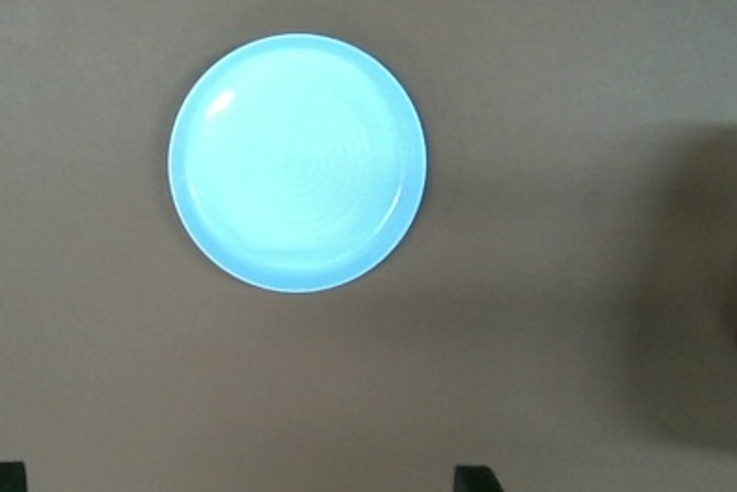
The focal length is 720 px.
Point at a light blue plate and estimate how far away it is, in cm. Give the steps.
Position in the image: (298, 159)
Opposite edges: (297, 34), (297, 291)
Size in pixels = 291 - 34 = 257 px
True size ≈ 18.6 cm
Distance = focal length * true size / size in pixels = 720 * 18.6 / 257 = 52.1 cm
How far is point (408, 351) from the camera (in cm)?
56.2
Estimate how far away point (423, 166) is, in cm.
52.4
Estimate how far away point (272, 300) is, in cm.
55.4
